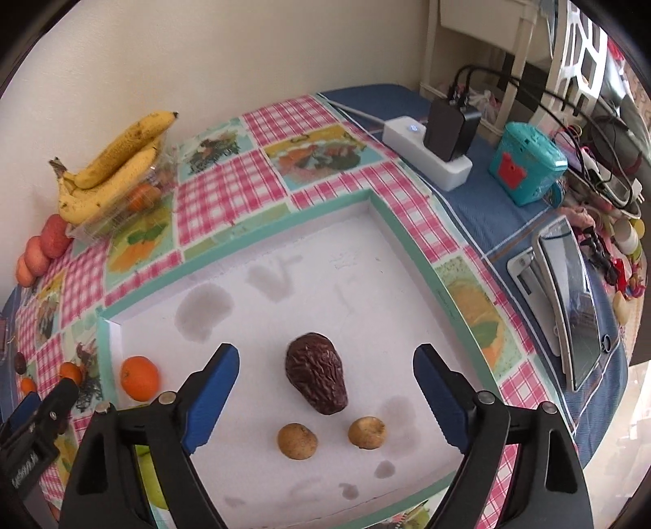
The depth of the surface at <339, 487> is 5.2 inches.
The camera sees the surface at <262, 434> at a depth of 6.0 inches.
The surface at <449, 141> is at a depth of 7.9 inches.
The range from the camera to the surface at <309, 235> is 8.5 inches.
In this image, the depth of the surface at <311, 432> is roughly 5.6 inches.
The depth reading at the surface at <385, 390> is 6.3 inches.
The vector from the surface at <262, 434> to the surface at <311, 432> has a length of 1.5 inches.
